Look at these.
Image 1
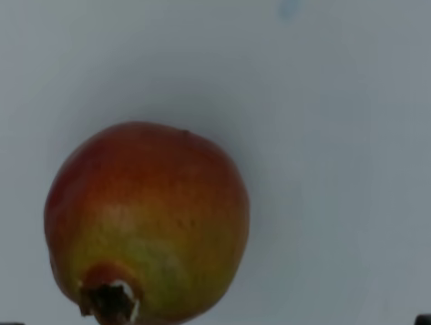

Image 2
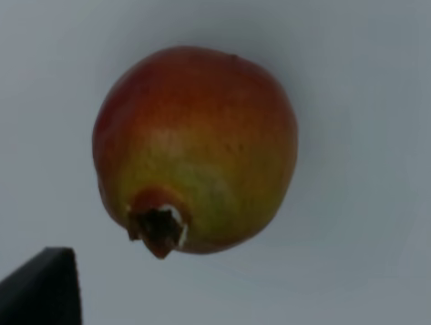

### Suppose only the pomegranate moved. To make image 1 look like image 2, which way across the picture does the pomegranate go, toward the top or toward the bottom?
toward the top

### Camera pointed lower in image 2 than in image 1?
yes

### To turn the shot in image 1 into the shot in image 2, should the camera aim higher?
no

